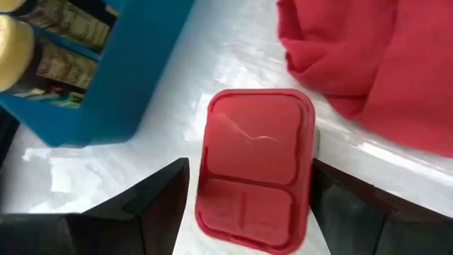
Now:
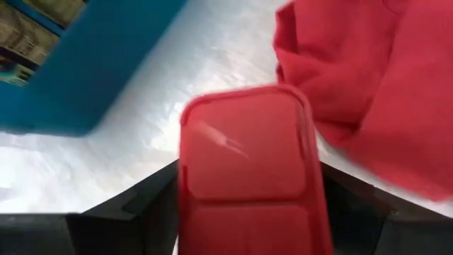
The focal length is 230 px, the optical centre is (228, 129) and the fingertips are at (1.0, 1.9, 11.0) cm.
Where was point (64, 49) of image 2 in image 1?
[102, 71]
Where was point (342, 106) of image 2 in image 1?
[349, 82]
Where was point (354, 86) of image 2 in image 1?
[360, 60]
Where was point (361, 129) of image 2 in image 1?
[368, 102]
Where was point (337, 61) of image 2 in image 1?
[341, 40]
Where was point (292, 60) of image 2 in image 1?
[298, 46]
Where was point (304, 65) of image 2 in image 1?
[310, 49]
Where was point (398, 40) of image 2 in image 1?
[401, 7]
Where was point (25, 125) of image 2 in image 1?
[84, 139]
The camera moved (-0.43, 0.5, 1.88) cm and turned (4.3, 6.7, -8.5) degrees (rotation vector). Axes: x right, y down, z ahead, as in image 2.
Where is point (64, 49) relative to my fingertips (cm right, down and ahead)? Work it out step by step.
Match in image 1: (102, 71)
Lens distortion: small
Without the rotation = (102, 71) rotated by (-4.3, -6.7, 8.5) degrees = (77, 65)
Shift in y = 65 - 49 = 16 px
Pixels from centre = 65 - 129 = -64 px
Depth = (focal length * move down - pixels from centre * move ahead) / shift = (230 * 0.5 - (-64) * 1.88) / 16 = (115 - (-120.32)) / 16 = 235.32 / 16 = 14.7 cm
Right of the camera = (x - centre x) * depth / focal length = (64 - 228) * 14.7 / 230 = -10.5 cm
Down from the camera = (y - centre y) * depth / focal length = (49 - 129) * 14.7 / 230 = -5.1 cm
Offset = (right, down, depth) - fingertips = (-10.5, -5.1, 14.7) - (1.0, 1.9, 11.0) = (-11.5, -7.0, 3.7) cm
If I closed now, would that point be between the fingertips? no
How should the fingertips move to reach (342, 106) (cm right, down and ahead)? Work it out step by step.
Match in image 1: (349, 82)
Lens distortion: small
Without the rotation = (349, 82) rotated by (-4.3, -6.7, 8.5) degrees = (320, 117)
Shift in x = 320 - 342 = -22 px
Pixels from centre = 320 - 228 = 92 px
Depth = (focal length * move right - pixels from centre * move ahead) / shift = (230 * (-0.43) - 92 * 1.88) / (-22) = (-98.9 - 172.96) / (-22) = -271.86 / (-22) = 12.4 cm
Right of the camera = (x - centre x) * depth / focal length = (342 - 228) * 12.4 / 230 = 6.1 cm
Down from the camera = (y - centre y) * depth / focal length = (106 - 129) * 12.4 / 230 = -1.2 cm
Offset = (right, down, depth) - fingertips = (6.1, -1.2, 12.4) - (1.0, 1.9, 11.0) = (5.1, -3.1, 1.4) cm
If I closed now, would that point be between the fingertips? no
